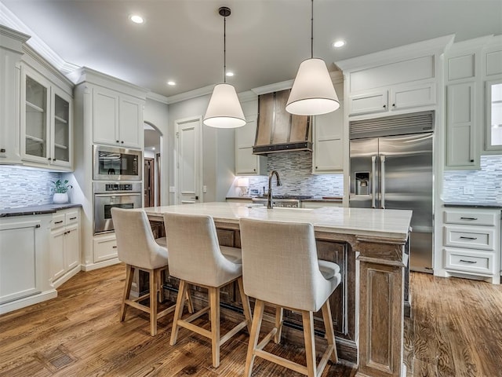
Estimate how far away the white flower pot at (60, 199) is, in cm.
353.3
